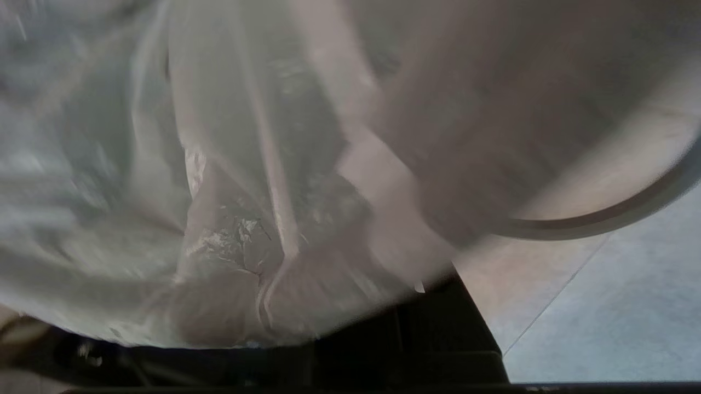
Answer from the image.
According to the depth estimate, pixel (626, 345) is 19 inches from the camera.
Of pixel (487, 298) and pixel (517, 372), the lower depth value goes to pixel (487, 298).
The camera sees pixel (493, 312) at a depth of 20 inches.
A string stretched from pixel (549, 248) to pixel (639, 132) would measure 6 inches.
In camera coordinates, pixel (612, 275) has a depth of 17 inches.
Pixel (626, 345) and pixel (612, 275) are 6 inches apart.
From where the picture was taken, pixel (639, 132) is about 13 inches away.
